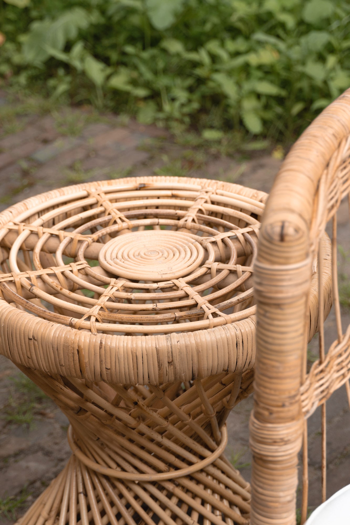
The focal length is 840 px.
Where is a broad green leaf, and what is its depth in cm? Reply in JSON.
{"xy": [53, 34], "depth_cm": 224.2}
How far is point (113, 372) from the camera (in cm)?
100.7
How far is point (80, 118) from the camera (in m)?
2.196
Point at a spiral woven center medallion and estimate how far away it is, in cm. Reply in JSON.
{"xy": [152, 255], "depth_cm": 115.7}
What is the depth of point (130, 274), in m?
1.118
